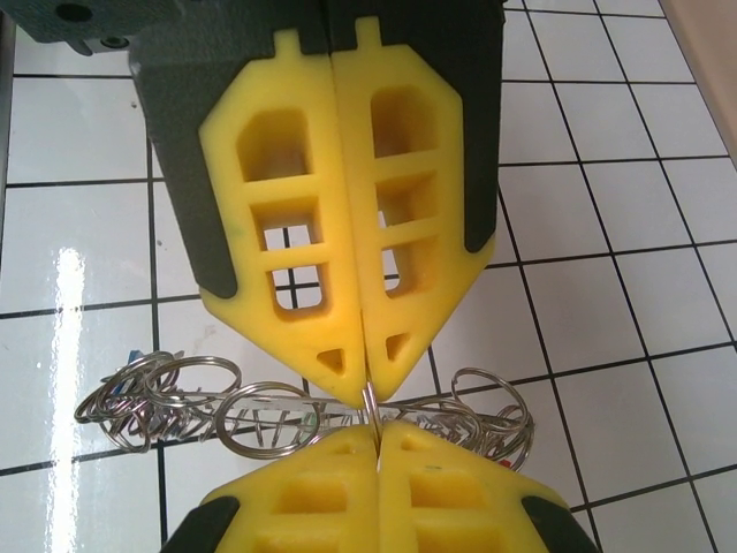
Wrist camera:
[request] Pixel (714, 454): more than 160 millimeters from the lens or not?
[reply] yes
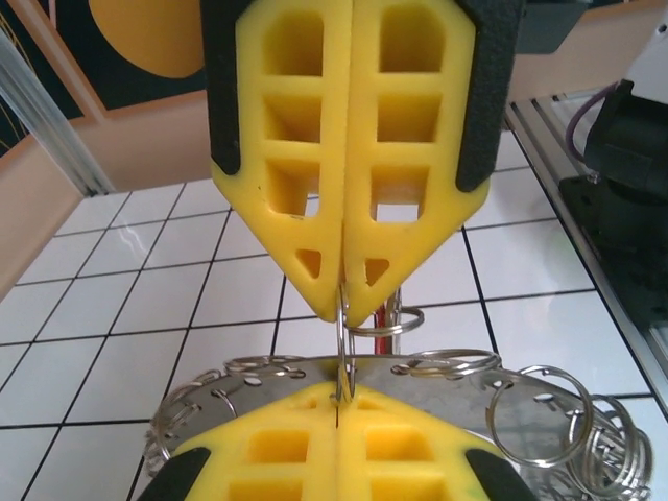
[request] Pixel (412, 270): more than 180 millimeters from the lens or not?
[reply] no
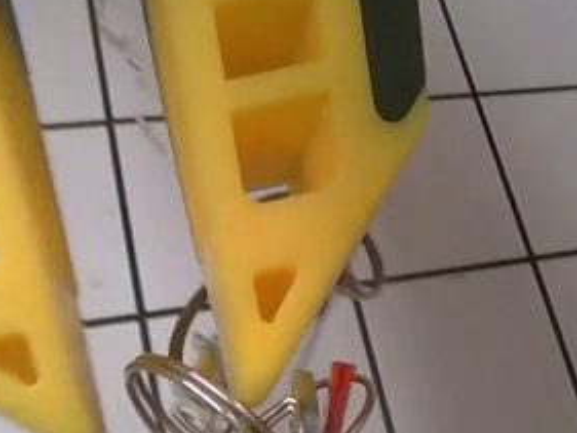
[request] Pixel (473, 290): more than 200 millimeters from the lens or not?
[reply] yes
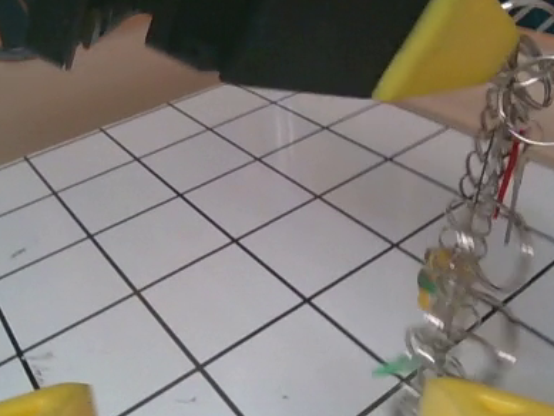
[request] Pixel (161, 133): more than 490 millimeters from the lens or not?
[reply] yes
